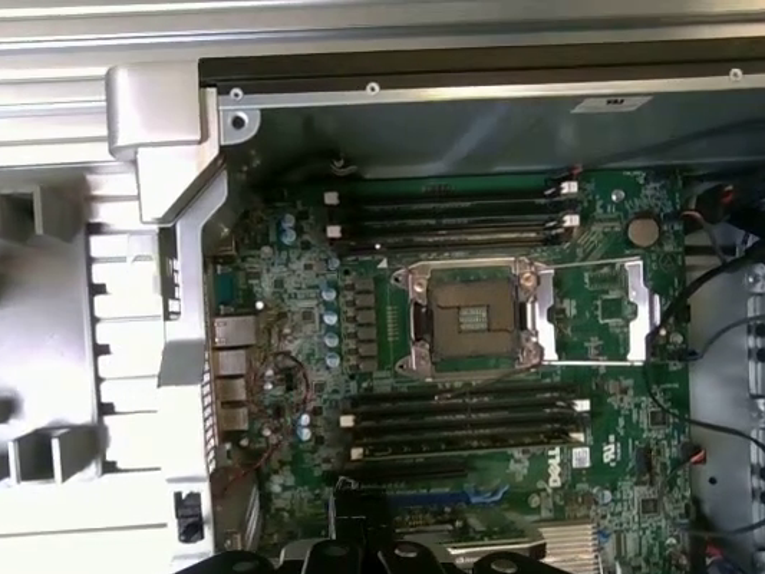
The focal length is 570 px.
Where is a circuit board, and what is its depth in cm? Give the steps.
Position in the image: (327, 302)
Edges: (226, 399), (647, 390)
Size in pixels = √((647 − 226)² + (399 − 390)²) = 421 px
Real size ≈ 27.4 cm
Distance = focal length × real size / size in pixels = 570 × 27.4 / 421 = 37.1 cm
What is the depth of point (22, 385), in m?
0.364
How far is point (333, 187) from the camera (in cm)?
35.7
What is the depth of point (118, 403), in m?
0.373
